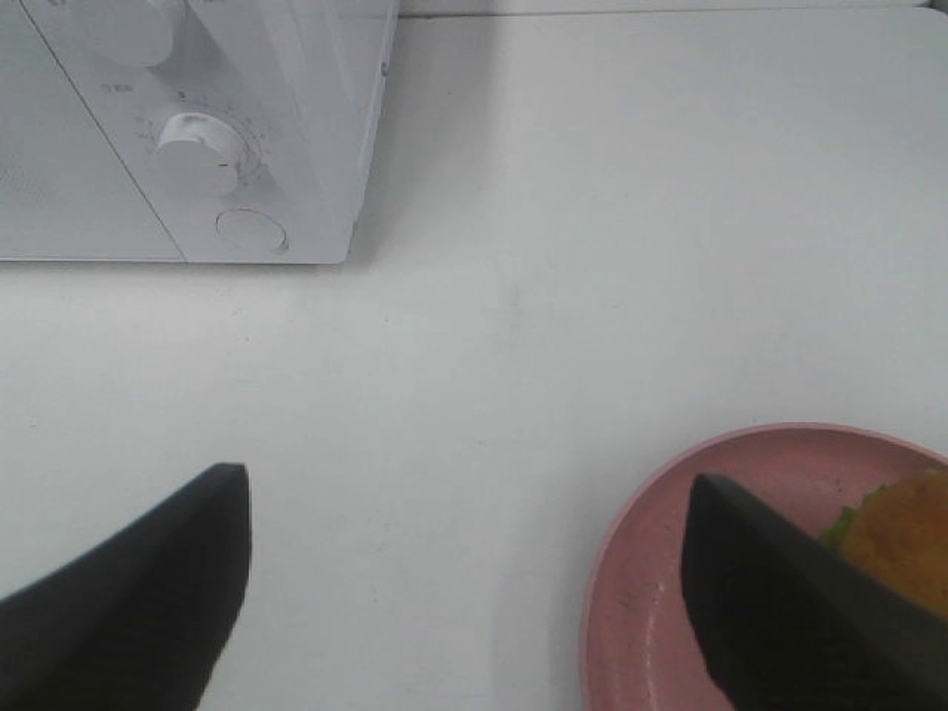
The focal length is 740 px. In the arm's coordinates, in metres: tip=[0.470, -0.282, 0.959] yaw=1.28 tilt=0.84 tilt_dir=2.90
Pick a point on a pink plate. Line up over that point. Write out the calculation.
Pink plate: at (643, 591)
Spot straight below the gripper: (490, 641)
Error right in the picture ≈ 0.066 m
Error up in the picture ≈ 0.019 m
Picture right, in the arm's axes = (cos(yaw), sin(yaw)) = (cos(1.28), sin(1.28)) = (0.287, 0.958)
Picture up, in the arm's axes = (-sin(yaw), cos(yaw)) = (-0.958, 0.287)
Move = error right × picture right + error up × picture up = 0.066 × (0.287, 0.958) + 0.019 × (-0.958, 0.287) = (0.001, 0.069) m
New position = tip + move = (0.470, -0.282) + (0.001, 0.069) = (0.471, -0.213) m
Distance to move = √(0.001² + 0.069²) = 0.069 m
Lined up to begin with (within 0.02 m)? 0.069 ≥ 0.02, so no
